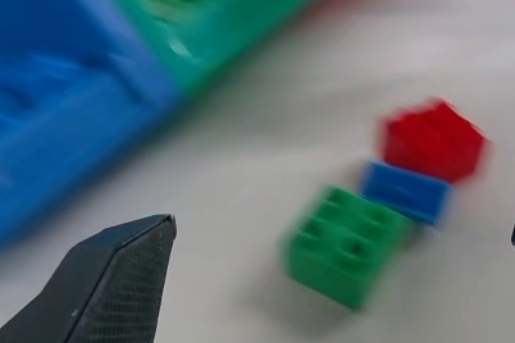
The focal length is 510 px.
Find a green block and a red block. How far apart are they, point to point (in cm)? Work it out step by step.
Green block: at (345, 241), depth ≈ 16.8 cm
Red block: at (431, 141), depth ≈ 20.3 cm
Gap in the image plane ≈ 5.3 cm
Depth gap = 20.3 - 16.8 = 3.5 cm
Distance = √(gap in the image plane² + depth gap²) = √(5.3² + 3.5²) = 6.4 cm
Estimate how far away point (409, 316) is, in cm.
16.8
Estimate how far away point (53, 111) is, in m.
0.178
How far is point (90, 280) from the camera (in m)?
0.069
